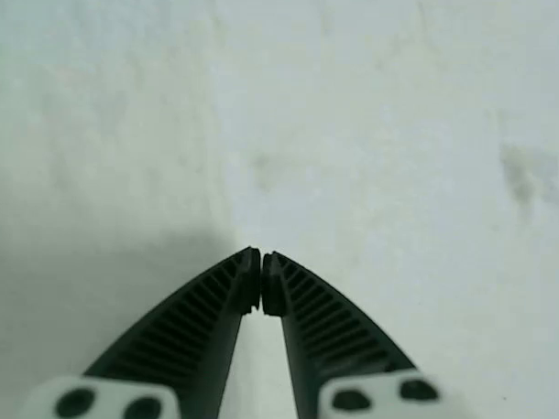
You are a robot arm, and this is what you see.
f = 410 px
What's the 3D distance the surface at (538, 119) to the surface at (444, 59), in inches?
2.2 inches
Find the distance between the surface at (484, 317) and the camera. I need it in inches.
6.9 inches
Depth to the surface at (400, 258), please. I need it in inches.
6.6 inches
Give the 3D distance separating the surface at (400, 258) and the surface at (214, 7). I need it in inches.
4.6 inches
Compared with the surface at (214, 7), is the surface at (444, 59) farther from the camera? Reply YES or NO.
YES
Depth of the surface at (402, 306) from the viewer, in inches?
6.5 inches
How far back from the lens is the surface at (538, 119), in inches?
7.4 inches
the camera and the surface at (534, 109) less than 4.4 inches apart? Reply YES or NO.
NO
